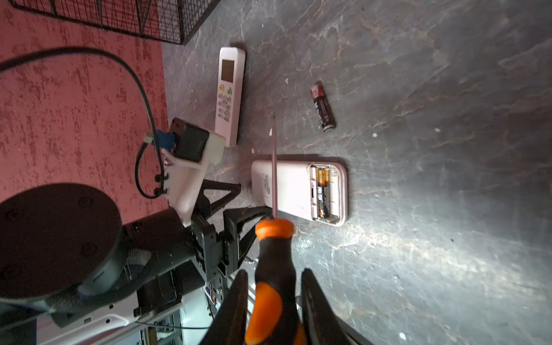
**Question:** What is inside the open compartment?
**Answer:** batteries

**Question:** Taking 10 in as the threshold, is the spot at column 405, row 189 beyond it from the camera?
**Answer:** No

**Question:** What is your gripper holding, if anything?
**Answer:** It is holding a screwdriver with an orange and black handle.

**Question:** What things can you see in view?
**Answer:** two white remotes, batteries, a screwdriver, a black wire basket, robot arm parts and a cable

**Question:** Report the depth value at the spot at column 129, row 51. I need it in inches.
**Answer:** 23.3

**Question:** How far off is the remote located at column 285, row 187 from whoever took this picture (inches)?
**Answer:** 8.6

